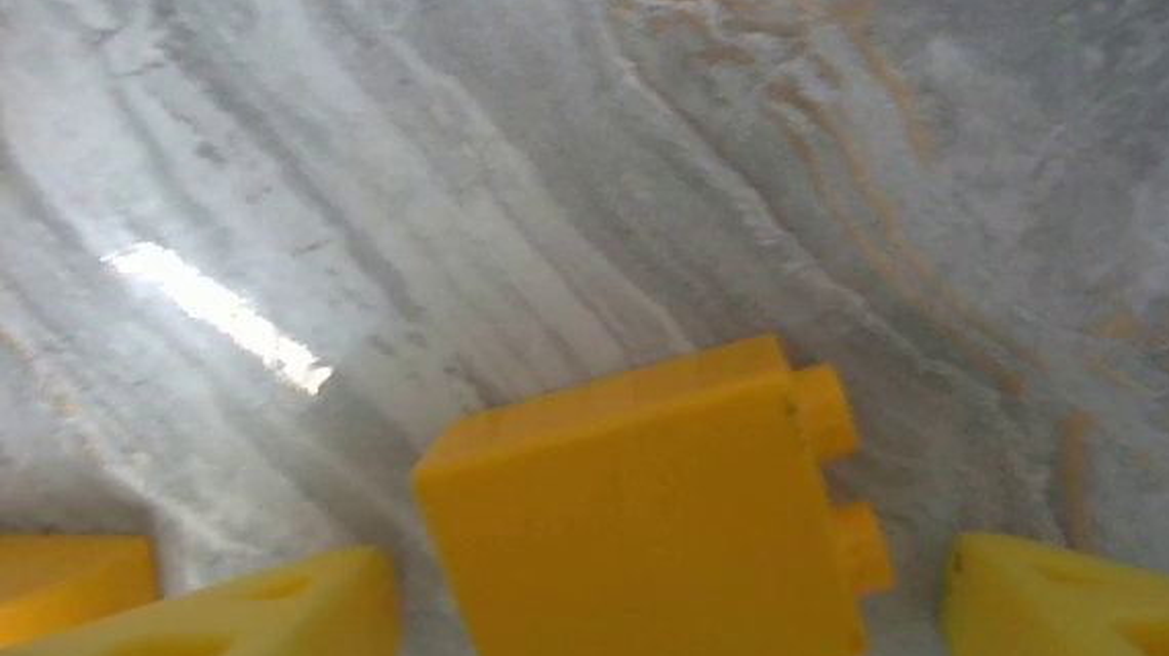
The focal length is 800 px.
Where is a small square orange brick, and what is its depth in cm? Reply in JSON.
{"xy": [645, 544], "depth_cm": 7.9}
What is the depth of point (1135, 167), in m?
0.085
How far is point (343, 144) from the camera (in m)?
0.087
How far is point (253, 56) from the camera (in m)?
0.085
